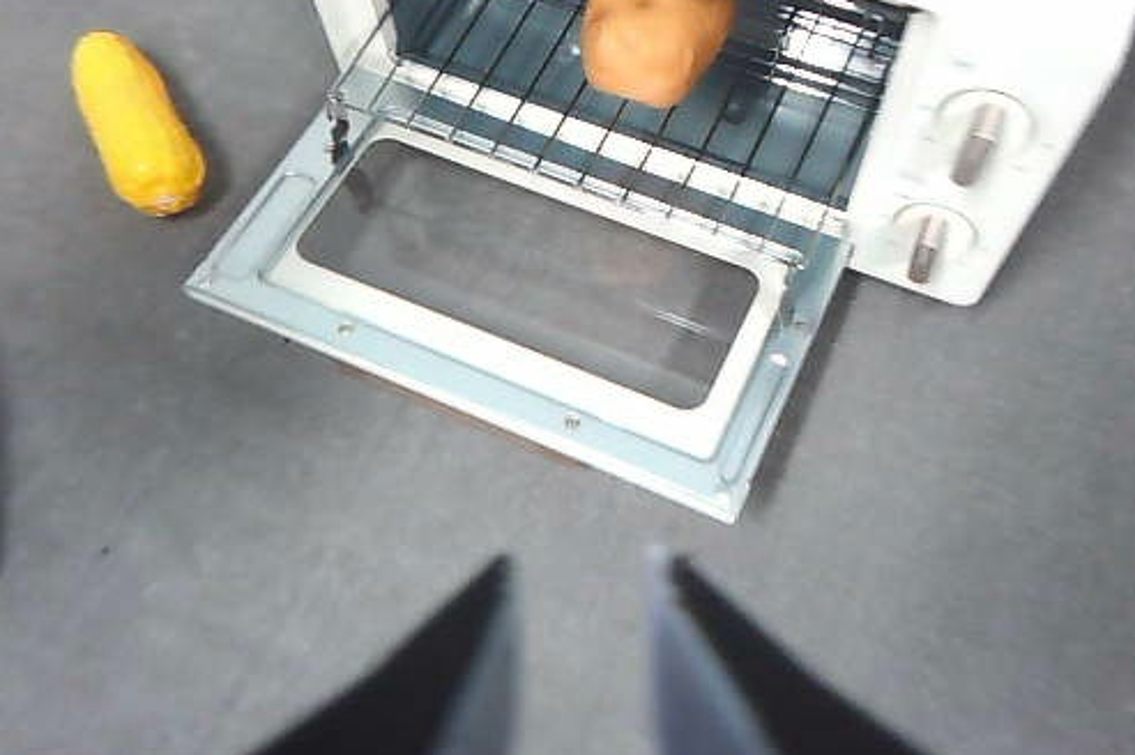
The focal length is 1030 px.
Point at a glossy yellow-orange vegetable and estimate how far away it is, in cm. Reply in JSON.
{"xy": [153, 159], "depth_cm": 55.4}
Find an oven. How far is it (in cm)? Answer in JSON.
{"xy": [592, 270], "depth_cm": 56.5}
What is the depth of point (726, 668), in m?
0.097
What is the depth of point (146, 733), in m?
0.464
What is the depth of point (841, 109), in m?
0.503
